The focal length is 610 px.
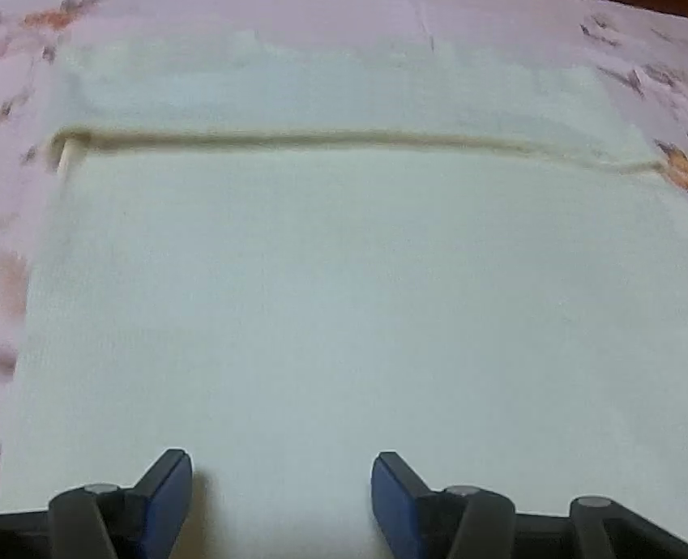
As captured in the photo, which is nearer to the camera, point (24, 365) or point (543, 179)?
point (24, 365)

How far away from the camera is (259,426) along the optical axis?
0.194 meters

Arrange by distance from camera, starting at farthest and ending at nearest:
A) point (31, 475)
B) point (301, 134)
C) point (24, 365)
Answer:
point (301, 134) > point (24, 365) > point (31, 475)

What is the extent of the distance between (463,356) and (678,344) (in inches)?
4.54

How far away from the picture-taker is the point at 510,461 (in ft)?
0.648

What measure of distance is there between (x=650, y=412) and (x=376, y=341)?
118 millimetres

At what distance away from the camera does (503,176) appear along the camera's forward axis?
0.332m

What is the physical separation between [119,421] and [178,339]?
4.1 centimetres

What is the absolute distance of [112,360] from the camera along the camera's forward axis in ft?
0.671

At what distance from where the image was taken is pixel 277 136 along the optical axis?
1.065 ft

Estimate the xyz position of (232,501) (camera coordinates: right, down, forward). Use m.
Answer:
(-0.033, 0.067, 0.173)

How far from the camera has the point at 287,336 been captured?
225mm

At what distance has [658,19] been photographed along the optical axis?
2.334ft

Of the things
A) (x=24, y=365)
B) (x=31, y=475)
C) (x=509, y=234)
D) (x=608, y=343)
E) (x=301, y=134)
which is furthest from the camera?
(x=301, y=134)

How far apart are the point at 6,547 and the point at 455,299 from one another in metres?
0.201

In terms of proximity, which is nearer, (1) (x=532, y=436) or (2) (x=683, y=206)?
(1) (x=532, y=436)

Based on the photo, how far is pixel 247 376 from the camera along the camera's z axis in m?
0.209

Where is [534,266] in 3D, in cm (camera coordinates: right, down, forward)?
(9.1, -0.7, 27.8)

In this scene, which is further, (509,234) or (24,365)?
(509,234)

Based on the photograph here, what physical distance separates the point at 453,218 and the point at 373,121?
95 mm

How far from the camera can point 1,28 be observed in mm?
416

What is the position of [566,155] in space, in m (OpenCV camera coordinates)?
(0.141, -0.080, 0.361)

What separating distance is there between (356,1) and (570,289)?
0.378 m
